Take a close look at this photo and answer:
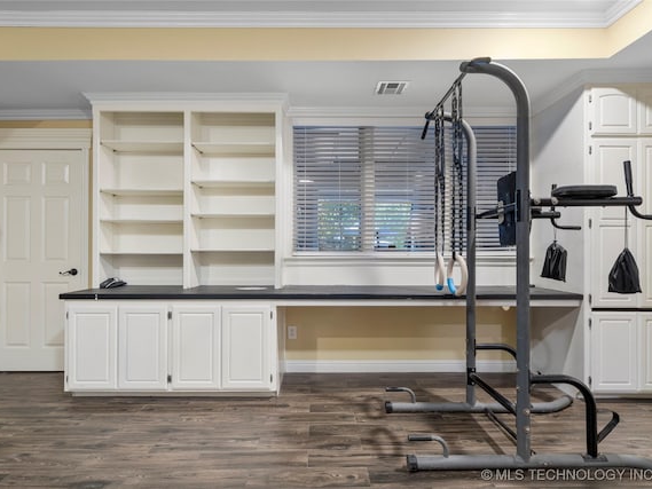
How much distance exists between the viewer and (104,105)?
11.2ft

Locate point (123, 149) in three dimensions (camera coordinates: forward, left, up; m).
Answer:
(3.66, 1.81, 0.85)

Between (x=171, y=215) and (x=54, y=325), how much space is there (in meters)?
1.54

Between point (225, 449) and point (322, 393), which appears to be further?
point (322, 393)

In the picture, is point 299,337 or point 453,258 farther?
point 299,337

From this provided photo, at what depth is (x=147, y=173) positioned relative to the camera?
147 inches

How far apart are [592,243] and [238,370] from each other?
110 inches

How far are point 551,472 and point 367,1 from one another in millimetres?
2973

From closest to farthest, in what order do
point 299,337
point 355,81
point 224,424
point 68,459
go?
point 68,459 → point 224,424 → point 355,81 → point 299,337

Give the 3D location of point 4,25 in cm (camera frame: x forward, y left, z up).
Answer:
(280, 221, 150)

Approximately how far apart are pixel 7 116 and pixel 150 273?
6.54 ft

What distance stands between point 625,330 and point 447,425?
1554mm

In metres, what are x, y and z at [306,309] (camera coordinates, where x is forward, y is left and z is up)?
(3.78, 0.18, -0.60)

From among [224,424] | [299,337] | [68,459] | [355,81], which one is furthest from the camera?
[299,337]

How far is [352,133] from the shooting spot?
152 inches

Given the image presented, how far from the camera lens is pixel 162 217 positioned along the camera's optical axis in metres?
3.73

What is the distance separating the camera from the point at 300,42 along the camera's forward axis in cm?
283

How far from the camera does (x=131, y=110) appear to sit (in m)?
3.41

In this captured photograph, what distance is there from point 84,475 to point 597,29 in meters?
4.15

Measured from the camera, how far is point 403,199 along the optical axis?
3.84 metres

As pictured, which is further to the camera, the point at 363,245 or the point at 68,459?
the point at 363,245

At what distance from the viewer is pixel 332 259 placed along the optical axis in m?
3.75

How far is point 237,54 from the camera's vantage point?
2.83 m
